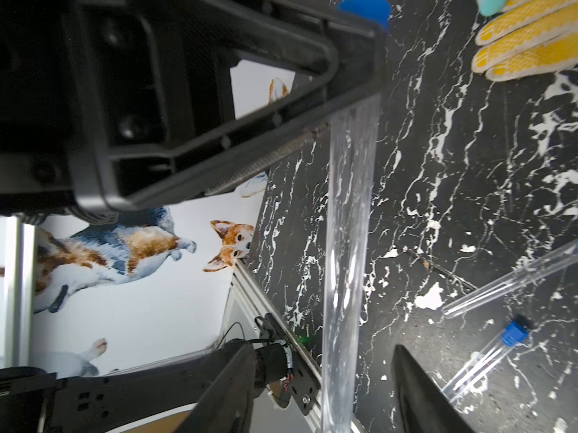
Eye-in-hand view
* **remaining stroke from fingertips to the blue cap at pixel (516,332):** 0.102 m
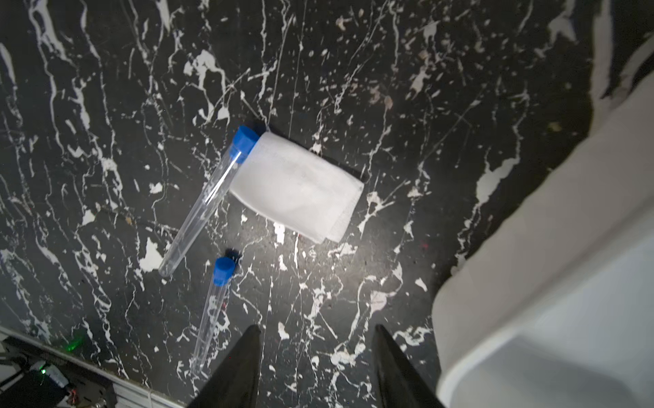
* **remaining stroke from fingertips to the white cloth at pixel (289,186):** 0.085 m
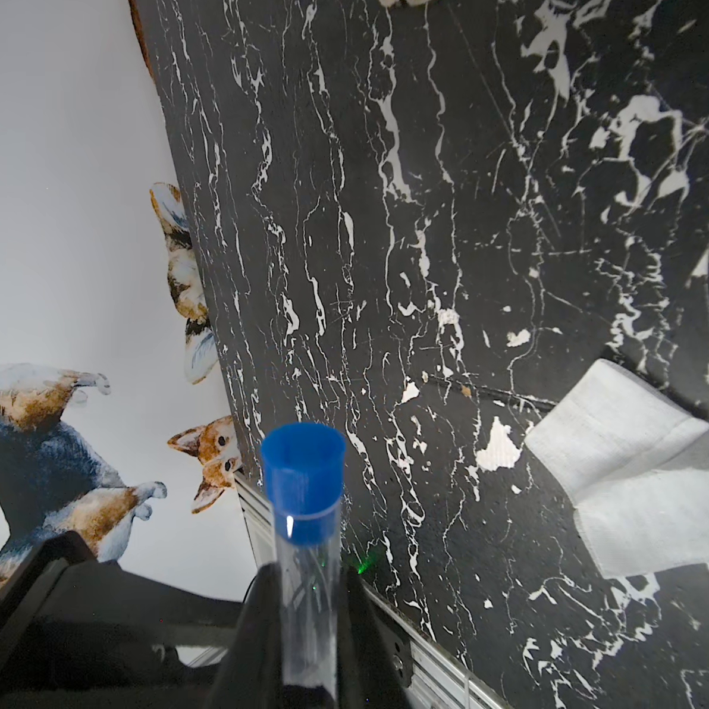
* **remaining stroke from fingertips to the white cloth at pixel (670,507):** 0.071 m
